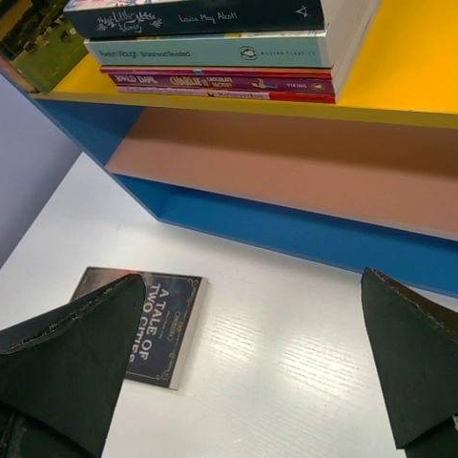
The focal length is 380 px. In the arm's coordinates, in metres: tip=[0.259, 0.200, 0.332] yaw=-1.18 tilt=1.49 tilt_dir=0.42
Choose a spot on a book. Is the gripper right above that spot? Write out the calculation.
Book: at (95, 18)
Where the gripper would land: (356, 410)
Offset right in the picture ~ -0.101 m
Offset up in the picture ~ 0.198 m
Picture right, in the arm's axes = (cos(yaw), sin(yaw)) = (cos(-1.18), sin(-1.18)) = (0.381, -0.925)
Picture up, in the arm's axes = (-sin(yaw), cos(yaw)) = (0.925, 0.381)
Move = offset right * picture right + offset up * picture up = -0.101 * (0.381, -0.925) + 0.198 * (0.925, 0.381) = (0.145, 0.169) m
Target = tip + move = (0.259, 0.200) + (0.145, 0.169) = (0.404, 0.369) m
Distance to move = sqrt(0.145**2 + 0.169**2) = 0.223 m
Lined up (within 0.02 m)? 0.223 >= 0.02, so no
